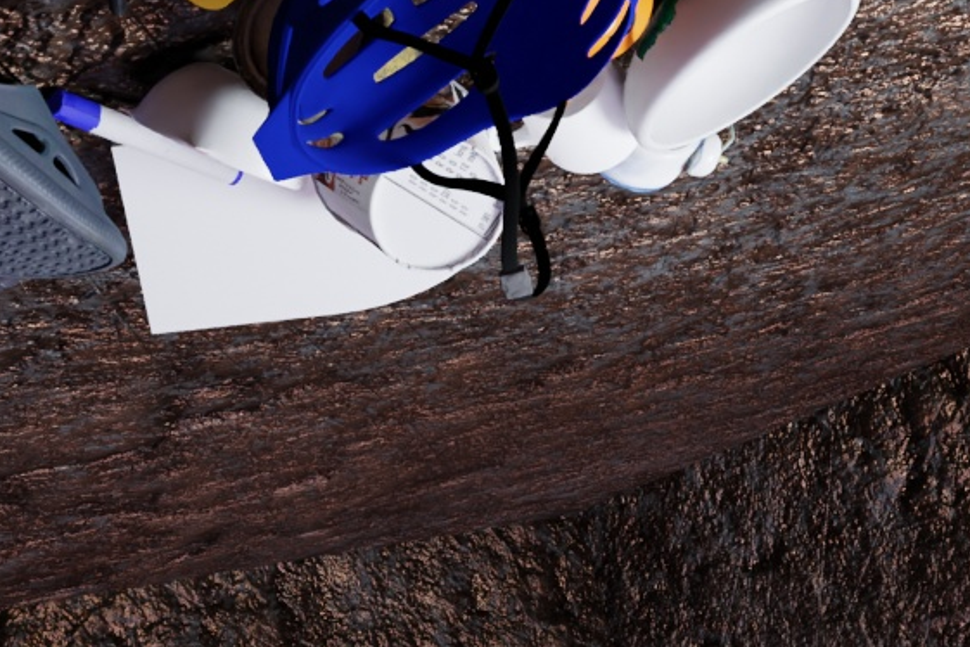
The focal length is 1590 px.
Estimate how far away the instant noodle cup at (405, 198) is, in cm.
101.2
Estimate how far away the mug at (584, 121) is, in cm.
111.3
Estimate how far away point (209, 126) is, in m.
0.958
